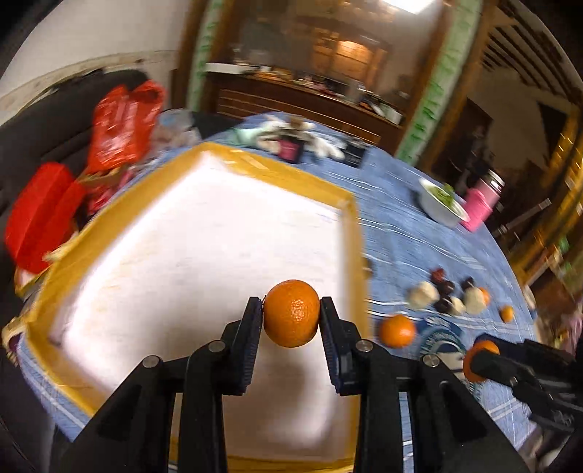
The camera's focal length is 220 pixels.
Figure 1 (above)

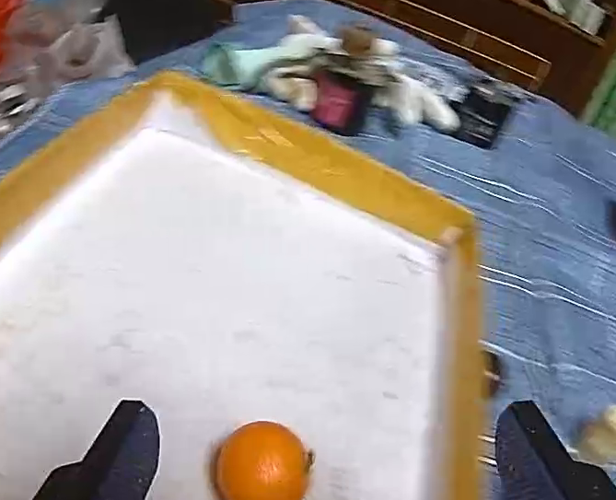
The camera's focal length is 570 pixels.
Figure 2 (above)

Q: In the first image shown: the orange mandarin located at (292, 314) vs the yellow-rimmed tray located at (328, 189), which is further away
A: yellow-rimmed tray
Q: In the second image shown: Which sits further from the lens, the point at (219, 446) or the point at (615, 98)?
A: point at (615, 98)
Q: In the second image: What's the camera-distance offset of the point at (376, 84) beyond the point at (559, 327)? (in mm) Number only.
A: 95
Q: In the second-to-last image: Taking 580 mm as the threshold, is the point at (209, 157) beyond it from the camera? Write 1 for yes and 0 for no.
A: 0
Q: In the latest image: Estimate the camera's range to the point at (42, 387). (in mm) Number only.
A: 206
